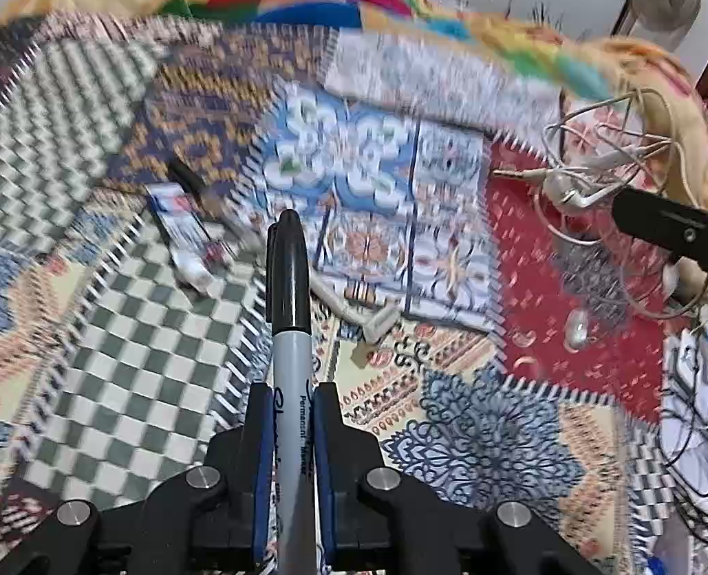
camera depth of the surface at [462, 139]: 381 millimeters
less depth (the surface at [280, 115] vs the surface at [16, 525]): the surface at [16, 525]
the surface at [492, 85] observed depth: 401 millimeters
the surface at [58, 490] camera depth: 161 millimeters
the surface at [157, 474] camera depth: 183 millimeters
the surface at [212, 356] distance from viewpoint: 232 millimeters
